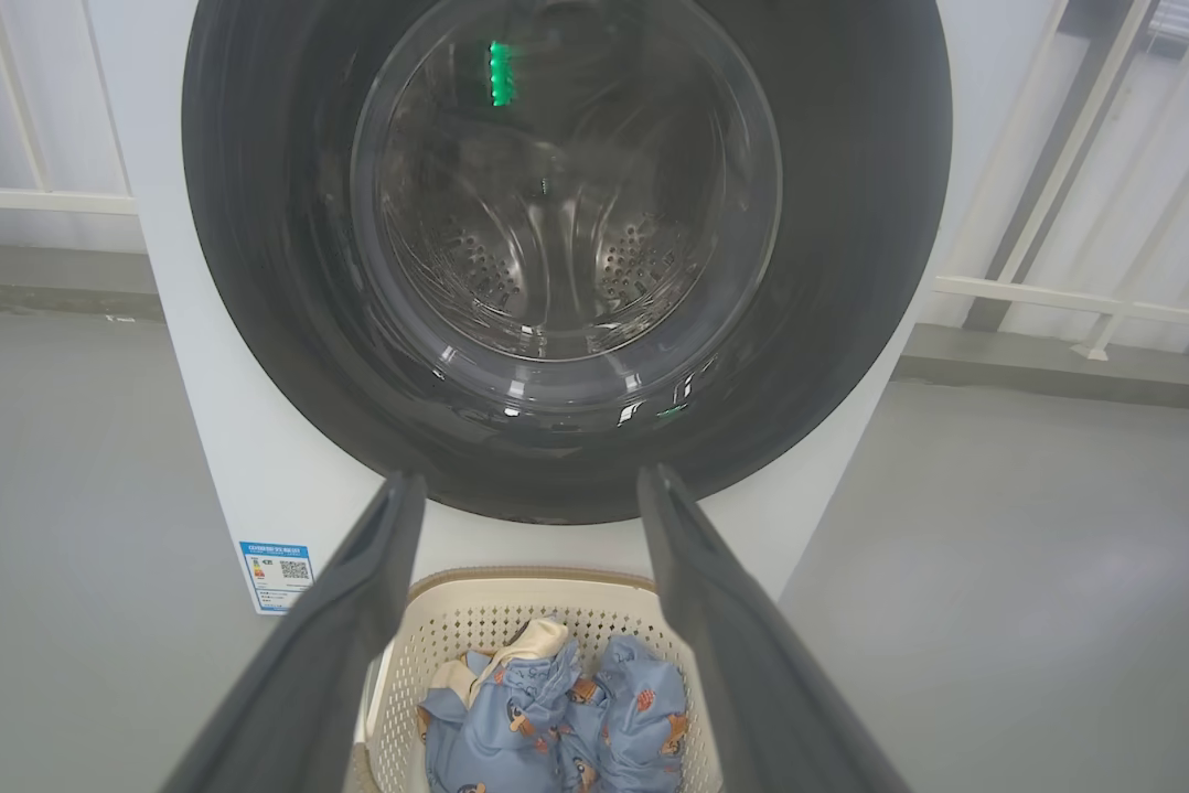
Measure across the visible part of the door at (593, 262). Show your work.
Actual size ≈ 46.2 cm
Edges: (204, 262), (924, 262)
Size in the image = 924 - 204 = 720 px
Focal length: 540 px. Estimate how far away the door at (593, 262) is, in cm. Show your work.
Depth = focal length · actual size / size in the image = 540 · 46.2 / 720 = 34.6 cm
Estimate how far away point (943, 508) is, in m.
0.855
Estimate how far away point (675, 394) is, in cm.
42.2
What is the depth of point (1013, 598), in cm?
70.0
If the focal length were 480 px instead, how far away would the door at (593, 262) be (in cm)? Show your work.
Depth = focal length · actual size / size in the image = 480 · 46.2 / 720 = 30.8 cm
